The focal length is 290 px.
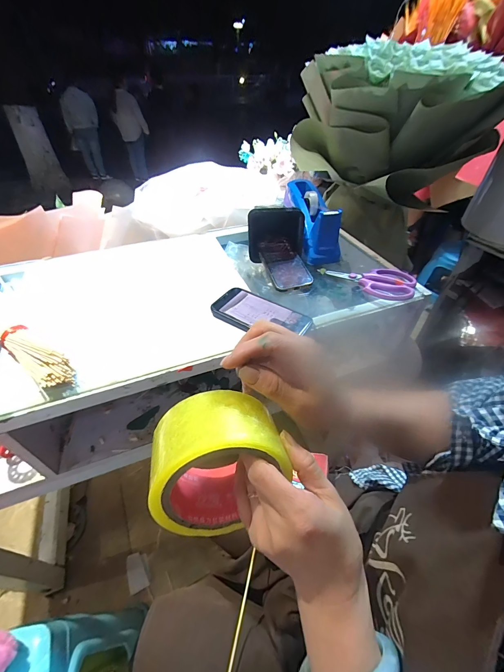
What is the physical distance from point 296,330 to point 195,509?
0.28 m

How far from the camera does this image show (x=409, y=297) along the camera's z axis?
1.609ft

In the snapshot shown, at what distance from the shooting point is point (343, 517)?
0.20m

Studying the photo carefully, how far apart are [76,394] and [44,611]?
0.84 m

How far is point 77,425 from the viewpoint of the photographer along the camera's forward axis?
0.52 m

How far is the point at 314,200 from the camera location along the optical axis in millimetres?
603

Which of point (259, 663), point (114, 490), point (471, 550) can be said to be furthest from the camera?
point (114, 490)

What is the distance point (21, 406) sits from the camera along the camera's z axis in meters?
0.36

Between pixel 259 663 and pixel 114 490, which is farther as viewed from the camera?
pixel 114 490

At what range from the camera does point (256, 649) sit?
0.35 m

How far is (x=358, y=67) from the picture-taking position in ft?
1.80

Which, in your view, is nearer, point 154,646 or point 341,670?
point 341,670

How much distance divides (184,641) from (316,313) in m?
0.55

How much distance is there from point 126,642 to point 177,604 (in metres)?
0.40

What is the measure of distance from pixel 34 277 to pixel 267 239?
0.48 m

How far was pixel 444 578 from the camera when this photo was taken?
0.19 meters

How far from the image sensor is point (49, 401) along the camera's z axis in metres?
0.37

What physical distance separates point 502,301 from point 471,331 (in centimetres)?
13.9

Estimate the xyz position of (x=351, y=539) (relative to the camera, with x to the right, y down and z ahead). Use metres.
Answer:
(0.069, 0.142, 0.202)

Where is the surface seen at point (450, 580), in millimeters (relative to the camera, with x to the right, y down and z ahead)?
(128, 158, 188)

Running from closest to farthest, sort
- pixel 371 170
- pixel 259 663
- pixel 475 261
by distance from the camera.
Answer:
pixel 259 663 → pixel 371 170 → pixel 475 261

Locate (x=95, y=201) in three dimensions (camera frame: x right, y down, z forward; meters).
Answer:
(-0.509, -0.437, 0.946)

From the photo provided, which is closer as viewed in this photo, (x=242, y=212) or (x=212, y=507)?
(x=212, y=507)
